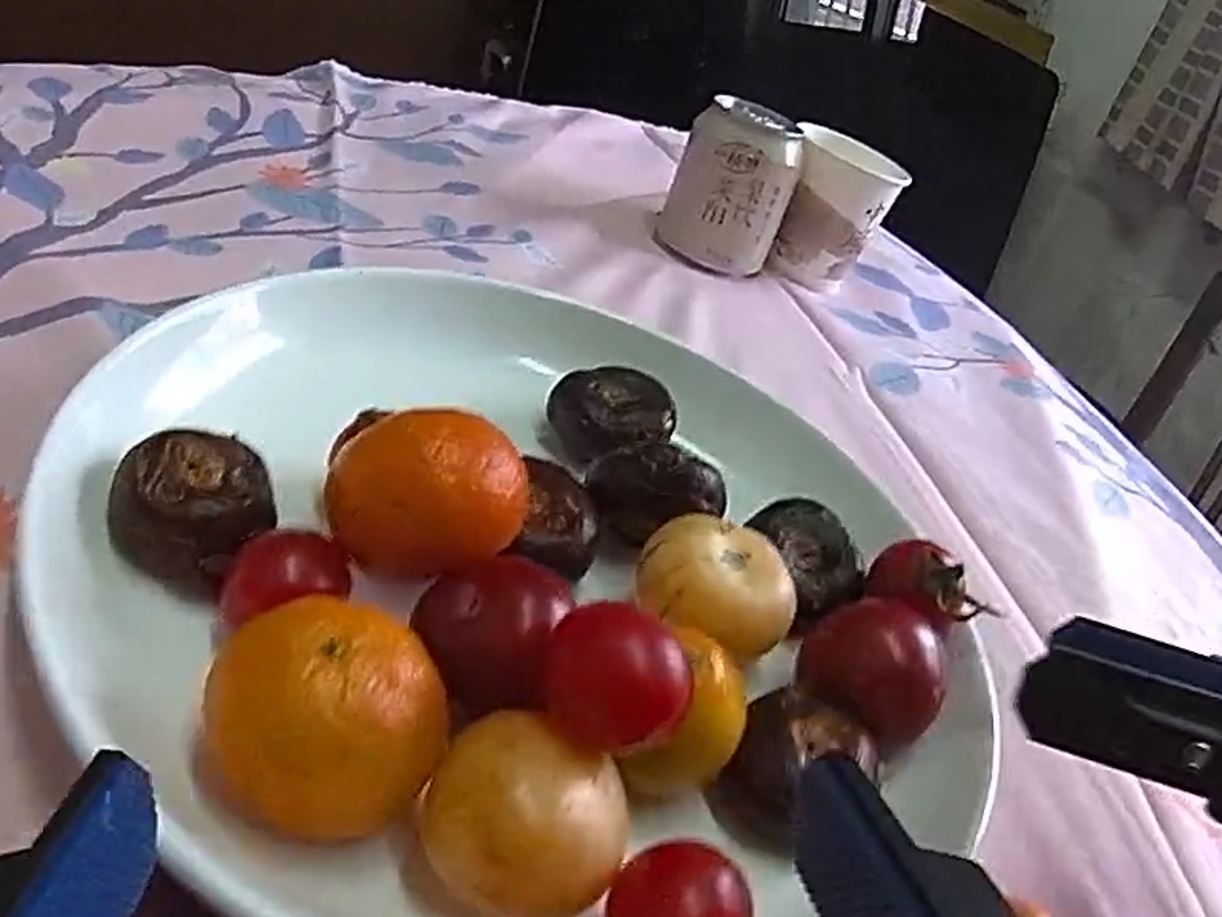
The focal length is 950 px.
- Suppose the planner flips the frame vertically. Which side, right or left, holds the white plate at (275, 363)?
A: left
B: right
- A
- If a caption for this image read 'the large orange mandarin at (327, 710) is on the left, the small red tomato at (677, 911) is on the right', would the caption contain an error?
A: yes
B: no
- B
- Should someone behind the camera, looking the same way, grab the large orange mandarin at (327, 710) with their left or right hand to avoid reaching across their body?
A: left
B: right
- A
